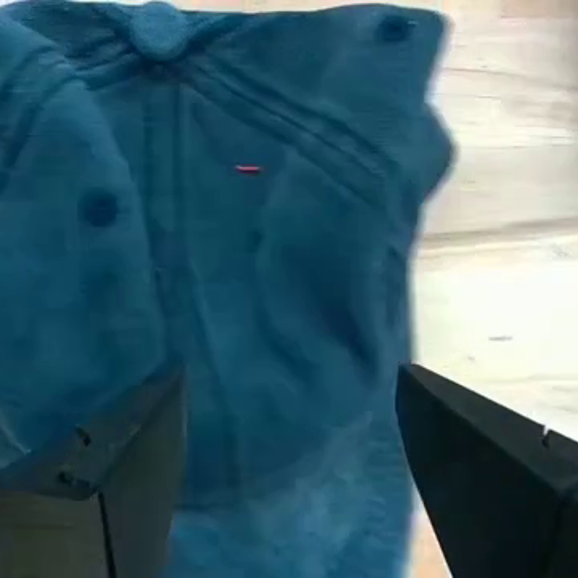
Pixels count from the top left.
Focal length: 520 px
Please report the up or down distance, in the wrist camera image, between the gripper's pointing line and the top button @ (159, 29).
Answer:
Up by 0.077 meters.
Guess how far the blue hat @ (109, 187) is from the lens.
Answer:
About 0.151 meters.
Does the TCP fall short of the top button @ (159, 29) after 0.1 meters along its heading? Reply YES or NO.
Answer:
NO.
How far is the blue hat @ (109, 187) laterally from where the fingertips are?
Answer:
Left by 0.051 meters.
How far do you have to raise or lower the gripper, in its own frame, to point straight at the blue hat @ (109, 187)?
Answer:
Up by 0.033 meters.
can u tell if the top button @ (159, 29) is left or right of gripper
Answer:
Left.
